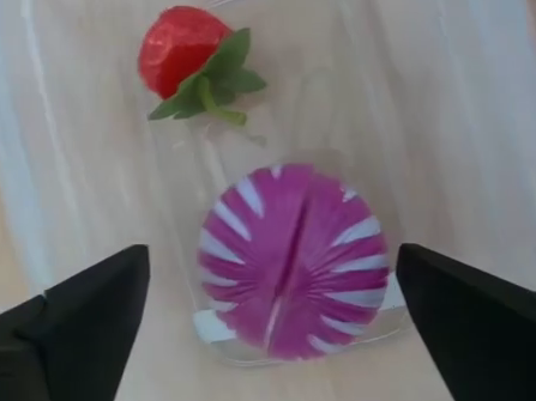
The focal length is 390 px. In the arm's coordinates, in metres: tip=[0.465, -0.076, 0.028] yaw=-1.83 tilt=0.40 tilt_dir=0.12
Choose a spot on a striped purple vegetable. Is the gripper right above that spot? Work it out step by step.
Striped purple vegetable: pixel (293, 259)
Going straight down, the gripper lands at: (277, 265)
Offset right in the picture: about 0.005 m
Offset up in the picture: about 0.003 m
Picture right, in the arm's axes = (cos(yaw), sin(yaw)) = (cos(-1.83), sin(-1.83)) = (-0.256, -0.967)
Picture up, in the arm's axes = (-sin(yaw), cos(yaw)) = (0.967, -0.256)
Move = offset right * picture right + offset up * picture up = 0.005 * (-0.256, -0.967) + 0.003 * (0.967, -0.256) = (0.002, -0.006) m
Target = tip + move = (0.465, -0.076) + (0.002, -0.006) = (0.467, -0.082) m
Distance to move = sqrt(0.002^2 + (-0.006)^2) = 0.006 m
Lined up (within 0.02 m)? 0.006 < 0.02, so yes
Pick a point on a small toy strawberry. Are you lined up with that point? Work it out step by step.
Small toy strawberry: pixel (194, 52)
Going straight down, the gripper lands at: (277, 265)
Offset right in the picture: about -0.024 m
Offset up in the picture: about 0.064 m
Picture right, in the arm's axes = (cos(yaw), sin(yaw)) = (cos(-1.83), sin(-1.83)) = (-0.256, -0.967)
Picture up, in the arm's axes = (-sin(yaw), cos(yaw)) = (0.967, -0.256)
Move = offset right * picture right + offset up * picture up = -0.024 * (-0.256, -0.967) + 0.064 * (0.967, -0.256) = (0.068, 0.007) m
Target = tip + move = (0.465, -0.076) + (0.068, 0.007) = (0.533, -0.069) m
Distance to move = sqrt(0.068^2 + 0.007^2) = 0.068 m
Lined up (within 0.02 m)? 0.068 >= 0.02, so no
